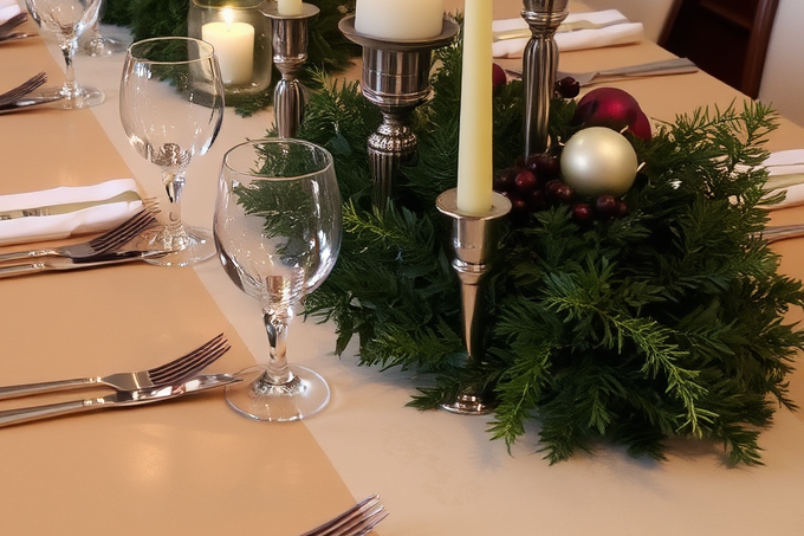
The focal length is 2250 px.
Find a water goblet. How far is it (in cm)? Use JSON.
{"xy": [277, 257], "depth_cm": 133.8}
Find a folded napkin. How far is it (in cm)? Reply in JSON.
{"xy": [1, 219], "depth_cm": 162.4}
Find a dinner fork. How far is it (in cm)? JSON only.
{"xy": [83, 381], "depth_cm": 140.8}
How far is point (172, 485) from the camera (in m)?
1.315
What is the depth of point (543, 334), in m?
1.344
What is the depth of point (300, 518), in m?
1.292
